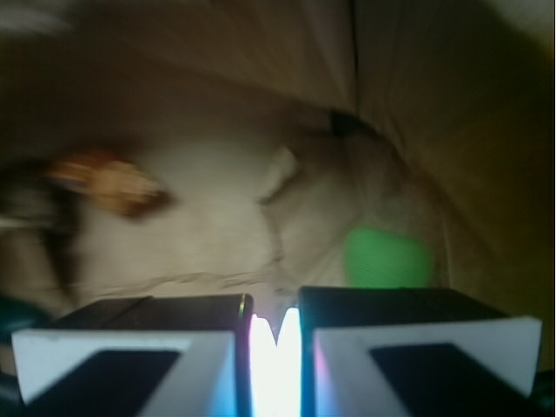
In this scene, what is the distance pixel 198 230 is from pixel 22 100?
0.105 metres

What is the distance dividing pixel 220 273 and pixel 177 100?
0.301ft

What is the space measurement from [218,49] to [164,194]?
3.30 inches

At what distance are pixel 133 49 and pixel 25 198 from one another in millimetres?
87

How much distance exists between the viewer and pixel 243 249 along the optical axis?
14.9 cm

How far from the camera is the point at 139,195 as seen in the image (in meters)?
0.138

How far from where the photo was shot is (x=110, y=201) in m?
0.135

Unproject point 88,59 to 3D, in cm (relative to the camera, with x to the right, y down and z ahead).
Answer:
(-7.5, -6.5, 11.5)

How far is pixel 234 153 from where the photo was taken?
6.29 inches

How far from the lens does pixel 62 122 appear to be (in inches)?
5.60

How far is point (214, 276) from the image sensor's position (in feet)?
0.480

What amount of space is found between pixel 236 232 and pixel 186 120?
2.62 inches

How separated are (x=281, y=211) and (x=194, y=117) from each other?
2.72 inches

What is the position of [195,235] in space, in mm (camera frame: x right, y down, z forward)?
(-36, 12, 151)

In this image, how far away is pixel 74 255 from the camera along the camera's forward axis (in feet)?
0.493

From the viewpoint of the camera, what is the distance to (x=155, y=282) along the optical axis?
0.480 ft

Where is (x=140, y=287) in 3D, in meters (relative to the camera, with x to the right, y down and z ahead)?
(-0.064, 0.038, 0.146)

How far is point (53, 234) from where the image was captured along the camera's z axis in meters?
0.140
